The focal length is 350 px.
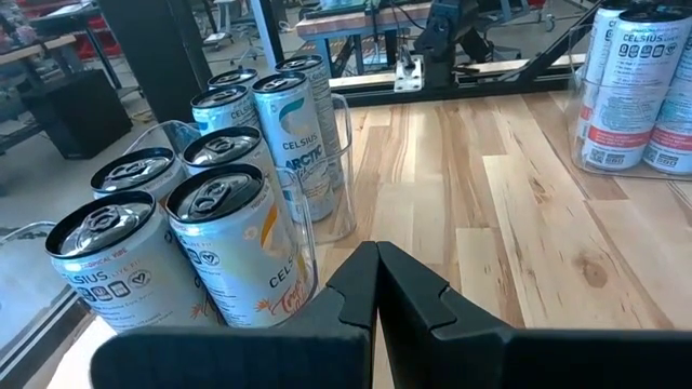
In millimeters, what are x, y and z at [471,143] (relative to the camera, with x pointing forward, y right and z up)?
(493, 174, 77)

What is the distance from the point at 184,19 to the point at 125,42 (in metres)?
0.584

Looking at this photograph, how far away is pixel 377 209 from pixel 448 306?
34.4 cm

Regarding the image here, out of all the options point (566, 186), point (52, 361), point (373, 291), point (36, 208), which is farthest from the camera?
point (36, 208)

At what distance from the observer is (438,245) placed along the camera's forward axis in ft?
1.135

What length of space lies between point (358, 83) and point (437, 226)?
1.452ft

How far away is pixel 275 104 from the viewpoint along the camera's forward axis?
317 mm

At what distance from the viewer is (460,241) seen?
347 mm

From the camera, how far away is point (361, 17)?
1533 mm

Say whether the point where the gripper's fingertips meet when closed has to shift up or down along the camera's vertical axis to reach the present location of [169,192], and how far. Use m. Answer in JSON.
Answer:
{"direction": "up", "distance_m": 0.022}

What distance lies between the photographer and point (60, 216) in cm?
222.1

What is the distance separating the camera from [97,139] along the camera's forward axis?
2.912m

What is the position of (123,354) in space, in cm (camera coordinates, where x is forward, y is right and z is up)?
(3.5, -2.3, -1.6)

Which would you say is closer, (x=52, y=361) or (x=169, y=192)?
(x=169, y=192)

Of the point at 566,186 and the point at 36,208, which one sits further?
the point at 36,208

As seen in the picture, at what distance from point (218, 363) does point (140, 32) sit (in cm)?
281.9

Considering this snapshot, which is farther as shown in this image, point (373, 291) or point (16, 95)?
point (16, 95)

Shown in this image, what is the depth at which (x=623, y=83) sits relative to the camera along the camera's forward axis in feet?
1.042

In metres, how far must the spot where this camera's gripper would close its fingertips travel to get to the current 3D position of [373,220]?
0.283

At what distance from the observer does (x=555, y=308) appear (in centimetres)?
27.3

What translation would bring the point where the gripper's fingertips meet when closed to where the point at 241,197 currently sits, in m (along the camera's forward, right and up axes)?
(0.070, -0.065, 0.019)

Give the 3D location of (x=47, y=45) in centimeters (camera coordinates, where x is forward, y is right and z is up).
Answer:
(295.8, -257.0, 129.7)

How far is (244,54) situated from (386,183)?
4.743 metres

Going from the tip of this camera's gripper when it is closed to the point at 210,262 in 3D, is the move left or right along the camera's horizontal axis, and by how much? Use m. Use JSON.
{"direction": "left", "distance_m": 0.082}

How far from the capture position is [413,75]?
67.7cm

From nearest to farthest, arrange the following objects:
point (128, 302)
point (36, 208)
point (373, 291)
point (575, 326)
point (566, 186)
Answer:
point (373, 291), point (128, 302), point (575, 326), point (566, 186), point (36, 208)

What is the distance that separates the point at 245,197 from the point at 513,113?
49.7cm
